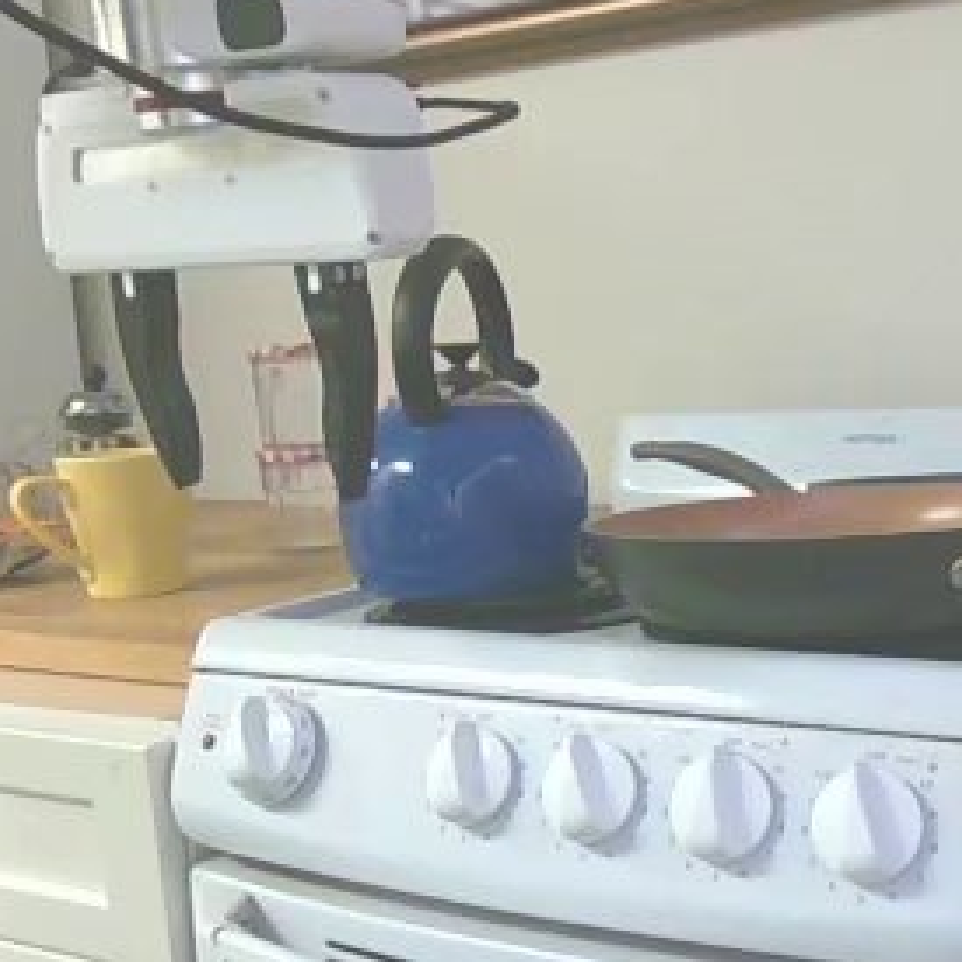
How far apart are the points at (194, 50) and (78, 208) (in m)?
0.117
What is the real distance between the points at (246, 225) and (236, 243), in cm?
1.0
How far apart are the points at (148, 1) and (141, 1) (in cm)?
0.3
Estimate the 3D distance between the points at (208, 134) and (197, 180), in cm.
1.9
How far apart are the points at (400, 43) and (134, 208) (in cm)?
13.9
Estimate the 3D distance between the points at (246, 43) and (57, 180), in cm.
14.3
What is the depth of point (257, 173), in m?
0.560
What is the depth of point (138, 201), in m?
0.595
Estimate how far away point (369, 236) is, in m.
0.540
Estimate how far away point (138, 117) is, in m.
0.570
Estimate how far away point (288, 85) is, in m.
0.531
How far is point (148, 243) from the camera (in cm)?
59.7
